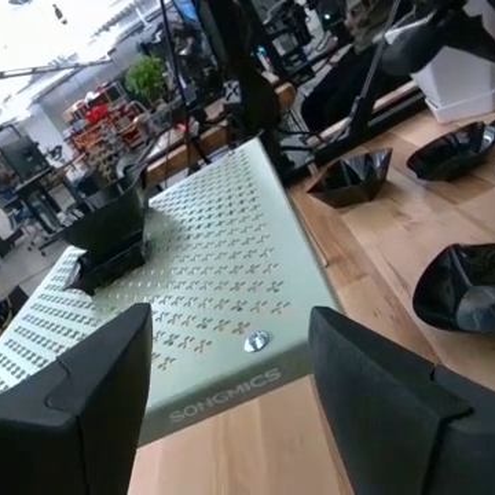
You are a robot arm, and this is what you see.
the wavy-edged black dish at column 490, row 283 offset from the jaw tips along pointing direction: 0.179 m
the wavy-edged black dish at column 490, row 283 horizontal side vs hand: right
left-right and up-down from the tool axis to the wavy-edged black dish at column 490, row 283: right 0.188 m, down 0.069 m
